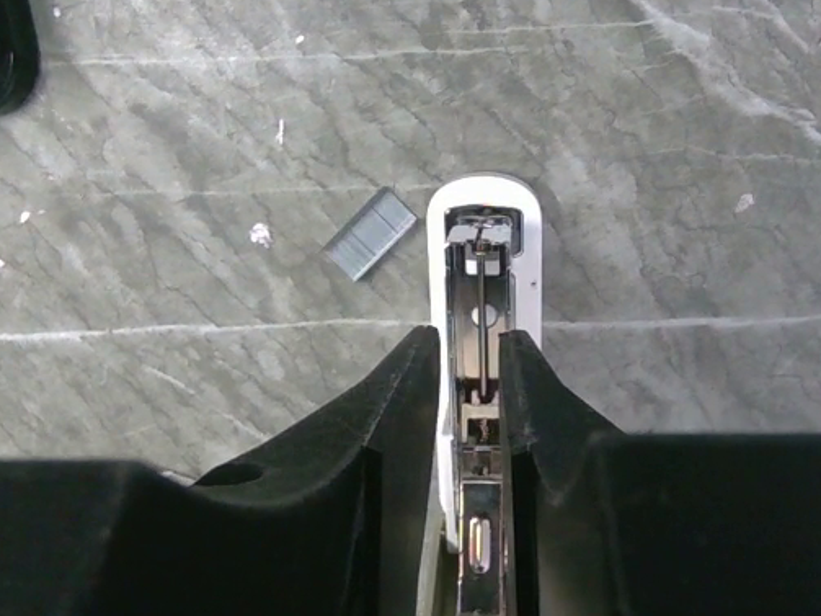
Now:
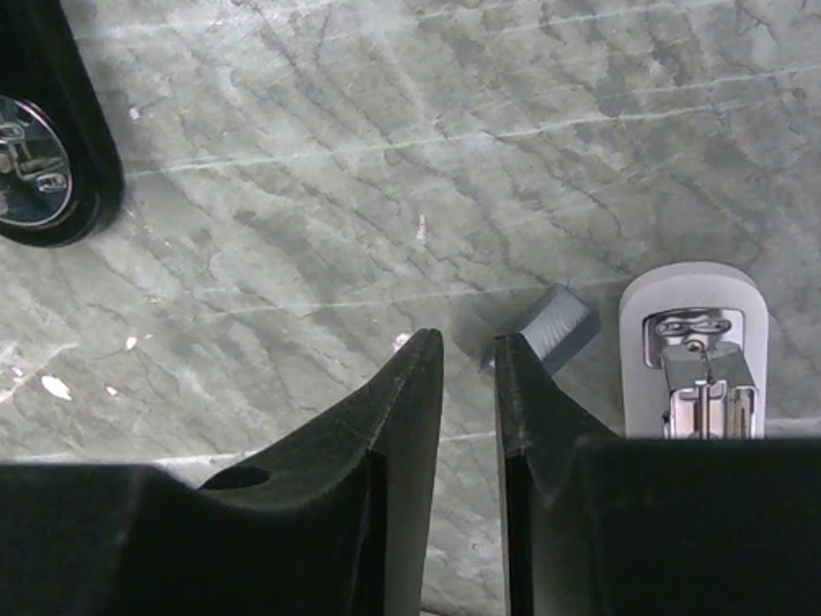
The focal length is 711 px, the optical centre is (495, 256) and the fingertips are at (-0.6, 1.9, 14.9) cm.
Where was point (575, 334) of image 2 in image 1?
[397, 232]
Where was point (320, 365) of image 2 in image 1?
[187, 247]
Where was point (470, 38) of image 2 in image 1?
out of view
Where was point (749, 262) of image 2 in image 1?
[534, 179]
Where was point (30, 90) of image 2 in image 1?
out of view
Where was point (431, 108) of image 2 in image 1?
[295, 31]
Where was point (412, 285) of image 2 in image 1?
[269, 179]
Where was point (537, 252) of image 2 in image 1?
[371, 158]
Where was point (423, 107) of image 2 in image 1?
[289, 29]
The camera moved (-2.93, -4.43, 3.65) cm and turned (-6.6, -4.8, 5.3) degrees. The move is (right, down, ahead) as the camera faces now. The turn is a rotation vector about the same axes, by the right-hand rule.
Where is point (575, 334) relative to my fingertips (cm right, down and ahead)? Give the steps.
Same point in image 1: (397, 232)
Lens distortion: small
Corrected for the turn = (397, 232) rotated by (6.6, 4.8, -5.3) degrees = (451, 156)
Parallax in y = 156 - 334 = -178 px
Pixels from centre = 156 - 256 = -100 px
Depth = (focal length * move down - pixels from centre * move ahead) / parallax = (711 * (-4.43) - (-100) * 3.65) / (-178) = (-3149.73 - (-365)) / (-178) = -2784.73 / (-178) = 15.6 cm
Right of the camera = (x - centre x) * depth / focal length = (575 - 495) * 15.6 / 711 = 1.8 cm
Down from the camera = (y - centre y) * depth / focal length = (334 - 256) * 15.6 / 711 = 1.7 cm
Offset = (right, down, depth) - fingertips = (1.8, 1.7, 15.6) - (-0.6, 1.9, 14.9) = (2.4, -0.2, 0.7) cm
Between the fingers? maybe
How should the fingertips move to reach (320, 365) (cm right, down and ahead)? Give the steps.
Same point in image 1: (187, 247)
Lens distortion: small
Corrected for the turn = (187, 247) rotated by (6.6, 4.8, -5.3) degrees = (251, 191)
Parallax in y = 191 - 365 = -174 px
Pixels from centre = 191 - 256 = -65 px
Depth = (focal length * move down - pixels from centre * move ahead) / parallax = (711 * (-4.43) - (-65) * 3.65) / (-174) = (-3149.73 - (-237.25)) / (-174) = -2912.48 / (-174) = 16.7 cm
Right of the camera = (x - centre x) * depth / focal length = (320 - 495) * 16.7 / 711 = -4.1 cm
Down from the camera = (y - centre y) * depth / focal length = (365 - 256) * 16.7 / 711 = 2.6 cm
Offset = (right, down, depth) - fingertips = (-4.1, 2.6, 16.7) - (-0.6, 1.9, 14.9) = (-3.5, 0.7, 1.8) cm
Between the fingers? maybe
